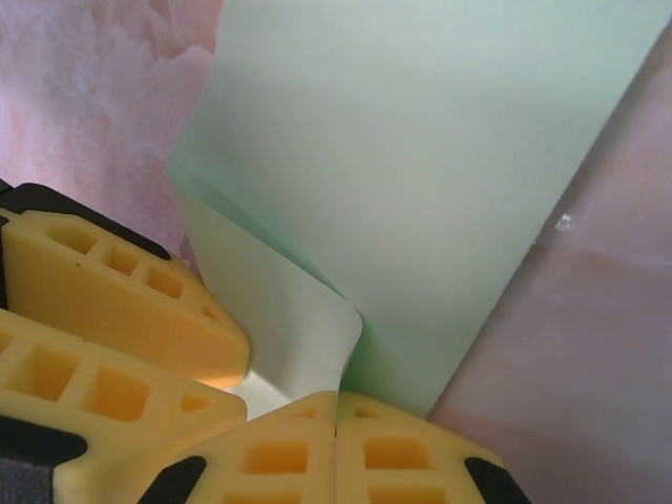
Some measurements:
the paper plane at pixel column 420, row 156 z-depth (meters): 0.077
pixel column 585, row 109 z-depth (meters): 0.063
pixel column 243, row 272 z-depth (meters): 0.106
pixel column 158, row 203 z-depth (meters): 0.129
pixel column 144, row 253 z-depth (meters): 0.108
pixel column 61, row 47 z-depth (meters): 0.159
